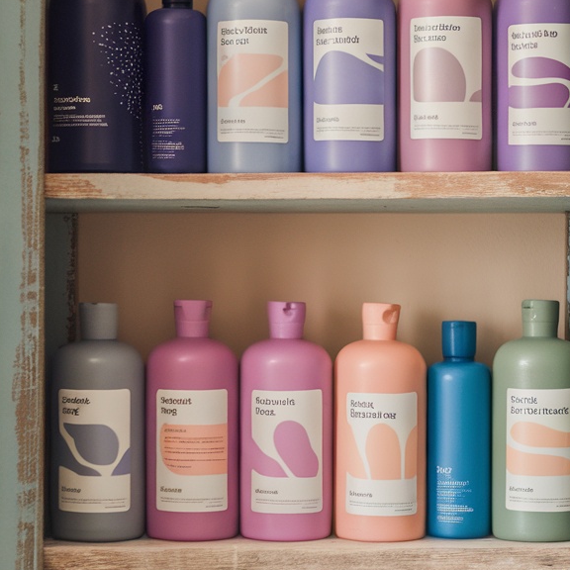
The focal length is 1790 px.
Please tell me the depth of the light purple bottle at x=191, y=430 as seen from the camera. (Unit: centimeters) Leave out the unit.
144.4
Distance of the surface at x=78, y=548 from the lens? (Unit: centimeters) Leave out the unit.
141.2
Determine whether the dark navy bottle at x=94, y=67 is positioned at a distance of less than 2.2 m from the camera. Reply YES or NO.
YES
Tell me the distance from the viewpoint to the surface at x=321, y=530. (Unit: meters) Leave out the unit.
1.456
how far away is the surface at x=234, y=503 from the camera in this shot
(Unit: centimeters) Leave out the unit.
146.5
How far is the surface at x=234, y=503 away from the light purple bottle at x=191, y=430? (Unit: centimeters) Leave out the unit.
7.2
